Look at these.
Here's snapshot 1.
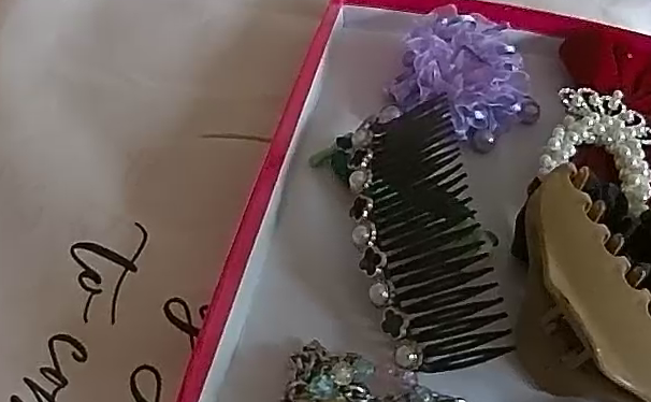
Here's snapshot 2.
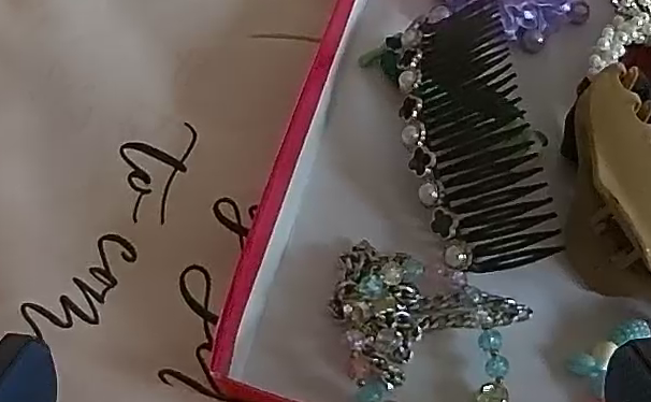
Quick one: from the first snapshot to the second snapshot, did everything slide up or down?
Up.

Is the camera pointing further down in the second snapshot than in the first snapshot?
Yes.

